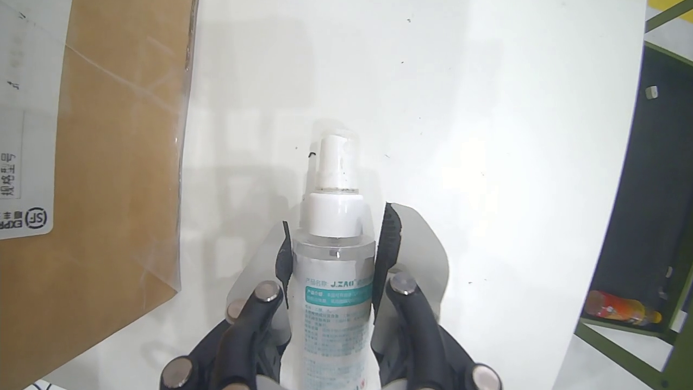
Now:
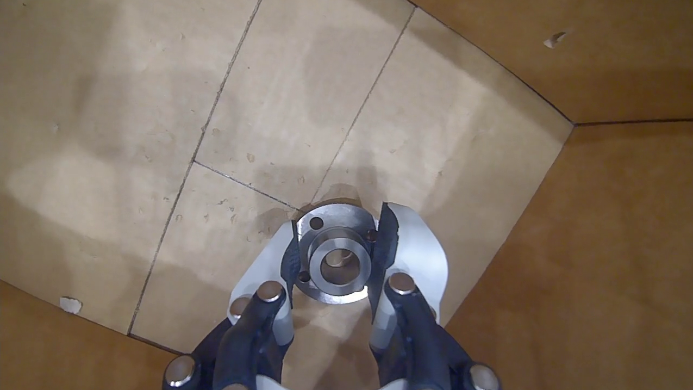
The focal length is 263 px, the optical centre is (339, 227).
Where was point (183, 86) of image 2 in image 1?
out of view
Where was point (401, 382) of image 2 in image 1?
on the gripper
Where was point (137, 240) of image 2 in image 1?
out of view
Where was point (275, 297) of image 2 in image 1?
on the gripper
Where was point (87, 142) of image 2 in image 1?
out of view
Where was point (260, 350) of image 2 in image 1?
on the gripper
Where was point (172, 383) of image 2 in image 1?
on the gripper
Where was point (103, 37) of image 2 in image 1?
out of view
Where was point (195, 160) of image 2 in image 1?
out of view
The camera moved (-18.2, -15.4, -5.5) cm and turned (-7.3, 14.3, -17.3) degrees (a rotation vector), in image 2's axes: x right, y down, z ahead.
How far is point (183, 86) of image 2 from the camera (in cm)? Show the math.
Match in image 1: out of view, so can't triangulate
Depth ≈ 11.2 cm
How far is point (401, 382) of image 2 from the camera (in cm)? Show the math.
Match in image 1: it moves with the camera, so can't triangulate
Depth ≈ 6.2 cm
